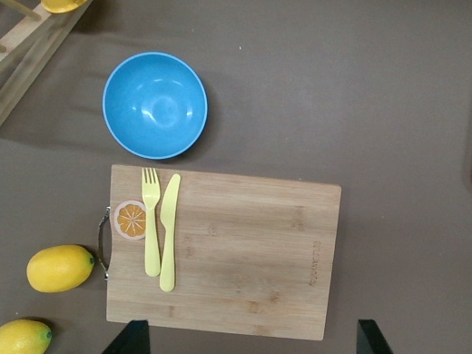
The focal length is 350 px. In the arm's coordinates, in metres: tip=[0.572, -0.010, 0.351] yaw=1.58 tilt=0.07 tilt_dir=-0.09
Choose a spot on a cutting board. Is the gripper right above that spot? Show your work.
Cutting board: at (256, 236)
Where the gripper would land: (270, 201)
Offset right in the picture ≈ -0.021 m
Offset up in the picture ≈ -0.051 m
Picture right, in the arm's axes = (cos(yaw), sin(yaw)) = (cos(1.58), sin(1.58)) = (-0.009, 1.000)
Picture up, in the arm's axes = (-sin(yaw), cos(yaw)) = (-1.000, -0.009)
Move = offset right × picture right + offset up × picture up = -0.021 × (-0.009, 1.000) + (-0.051) × (-1.000, -0.009) = (0.051, -0.021) m
Target = tip + move = (0.572, -0.010) + (0.051, -0.021) = (0.623, -0.031) m
Distance to move = √(0.051² + (-0.021)²) = 0.055 m
Lined up (within 0.02 m)? 0.055 ≥ 0.02, so no
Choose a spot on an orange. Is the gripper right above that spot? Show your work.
Orange: at (131, 212)
Where the gripper would land: (270, 201)
Offset right in the picture ≈ -0.198 m
Offset up in the picture ≈ -0.011 m
Picture right, in the arm's axes = (cos(yaw), sin(yaw)) = (cos(1.58), sin(1.58)) = (-0.009, 1.000)
Picture up, in the arm's axes = (-sin(yaw), cos(yaw)) = (-1.000, -0.009)
Move = offset right × picture right + offset up × picture up = -0.198 × (-0.009, 1.000) + (-0.011) × (-1.000, -0.009) = (0.013, -0.198) m
Target = tip + move = (0.572, -0.010) + (0.013, -0.198) = (0.585, -0.208) m
Distance to move = √(0.013² + (-0.198)²) = 0.198 m
Lined up (within 0.02 m)? 0.198 ≥ 0.02, so no
